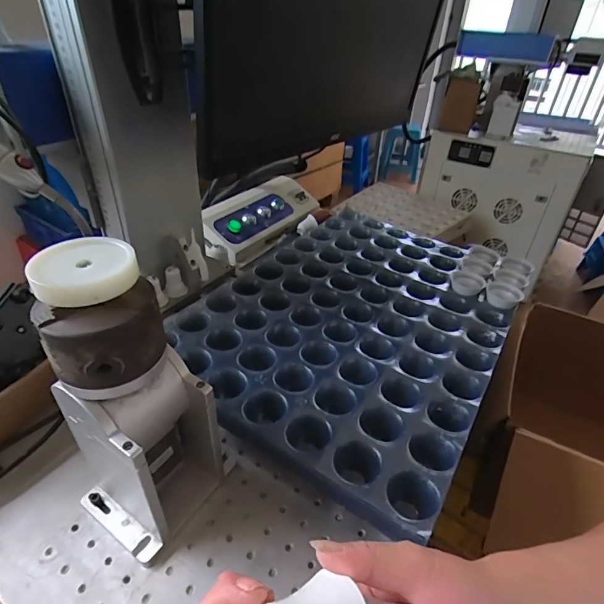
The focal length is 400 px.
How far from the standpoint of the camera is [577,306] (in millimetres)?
2068

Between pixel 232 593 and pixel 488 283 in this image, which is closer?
pixel 232 593

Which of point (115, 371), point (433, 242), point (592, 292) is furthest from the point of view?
point (592, 292)

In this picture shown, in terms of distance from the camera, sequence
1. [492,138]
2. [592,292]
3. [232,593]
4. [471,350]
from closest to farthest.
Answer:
[232,593], [471,350], [492,138], [592,292]

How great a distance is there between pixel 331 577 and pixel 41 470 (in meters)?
0.35

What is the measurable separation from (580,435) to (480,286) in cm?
66.1

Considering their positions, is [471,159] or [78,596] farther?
[471,159]

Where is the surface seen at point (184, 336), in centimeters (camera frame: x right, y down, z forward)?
(-14.5, 4.2, 48.9)

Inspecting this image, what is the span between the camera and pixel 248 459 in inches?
17.21

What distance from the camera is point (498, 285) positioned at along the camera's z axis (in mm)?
620

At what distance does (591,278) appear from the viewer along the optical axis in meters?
2.25

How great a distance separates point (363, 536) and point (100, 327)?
0.31 metres

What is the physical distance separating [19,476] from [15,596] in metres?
0.12

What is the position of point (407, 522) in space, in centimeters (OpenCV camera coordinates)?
(8.7, 18.1, 32.7)

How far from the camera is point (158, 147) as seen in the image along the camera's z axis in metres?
0.51

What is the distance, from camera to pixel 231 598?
0.20 m

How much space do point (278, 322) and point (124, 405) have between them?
0.26 meters

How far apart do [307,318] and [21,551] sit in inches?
15.34

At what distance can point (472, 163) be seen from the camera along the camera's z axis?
185.9cm

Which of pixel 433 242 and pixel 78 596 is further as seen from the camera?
pixel 433 242

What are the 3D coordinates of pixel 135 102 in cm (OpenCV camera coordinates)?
(-19.2, -23.1, 45.9)

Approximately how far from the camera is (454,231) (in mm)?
1819

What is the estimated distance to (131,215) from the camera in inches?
20.40
